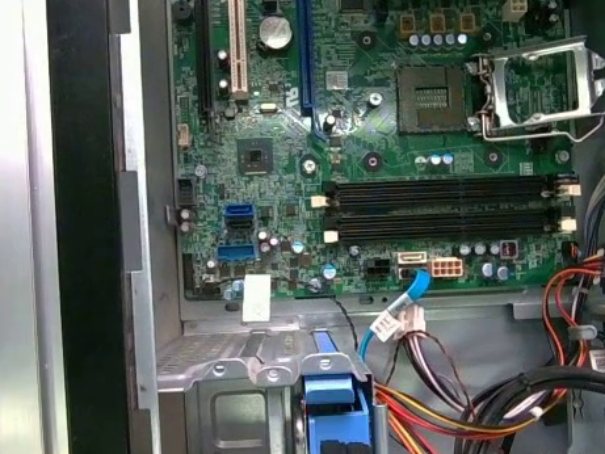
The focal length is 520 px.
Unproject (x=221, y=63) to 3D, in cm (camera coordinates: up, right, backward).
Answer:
(9.6, -4.8, -31.5)

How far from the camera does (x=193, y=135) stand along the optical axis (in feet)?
1.048

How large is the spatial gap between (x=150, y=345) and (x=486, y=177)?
0.231 meters

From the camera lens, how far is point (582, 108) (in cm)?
30.3

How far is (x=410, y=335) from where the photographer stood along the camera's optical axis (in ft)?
1.012

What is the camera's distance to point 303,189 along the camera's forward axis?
319 mm

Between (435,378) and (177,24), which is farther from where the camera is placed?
(177,24)

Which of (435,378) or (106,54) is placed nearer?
(106,54)

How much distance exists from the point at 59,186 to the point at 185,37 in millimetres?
192

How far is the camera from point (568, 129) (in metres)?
0.313

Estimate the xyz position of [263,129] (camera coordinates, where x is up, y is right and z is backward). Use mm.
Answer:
(59, -24, -321)

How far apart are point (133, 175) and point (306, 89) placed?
0.573 feet

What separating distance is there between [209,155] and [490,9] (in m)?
0.195

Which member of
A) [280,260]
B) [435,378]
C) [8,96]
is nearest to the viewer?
[435,378]

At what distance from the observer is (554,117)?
1.006ft

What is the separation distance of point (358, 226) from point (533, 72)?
146 mm

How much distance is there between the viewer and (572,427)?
0.885 feet

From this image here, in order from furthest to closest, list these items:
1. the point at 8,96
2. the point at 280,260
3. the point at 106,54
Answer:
the point at 8,96 → the point at 280,260 → the point at 106,54

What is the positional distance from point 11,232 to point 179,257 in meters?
0.114

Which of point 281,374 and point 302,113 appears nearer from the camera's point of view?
point 281,374

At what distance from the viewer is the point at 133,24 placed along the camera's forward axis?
172 millimetres

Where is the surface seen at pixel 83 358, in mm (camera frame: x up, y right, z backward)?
(-41, -68, -157)

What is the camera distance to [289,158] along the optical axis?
12.62 inches
